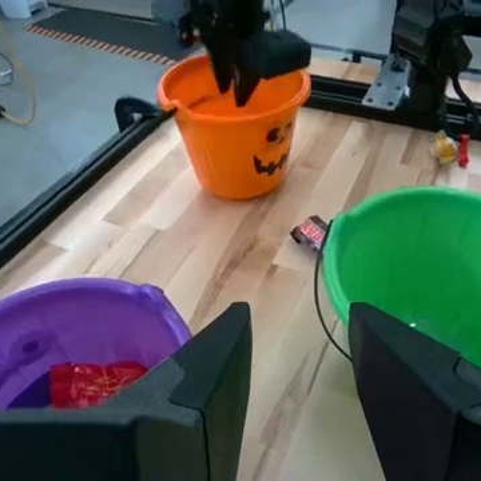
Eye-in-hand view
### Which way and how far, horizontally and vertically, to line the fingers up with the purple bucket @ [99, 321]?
Left: 123 mm and down: 96 mm.

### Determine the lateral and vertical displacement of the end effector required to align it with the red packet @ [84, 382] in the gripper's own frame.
Left: 144 mm and down: 153 mm.

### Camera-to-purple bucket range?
298 mm.

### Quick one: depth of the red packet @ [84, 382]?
324 mm.

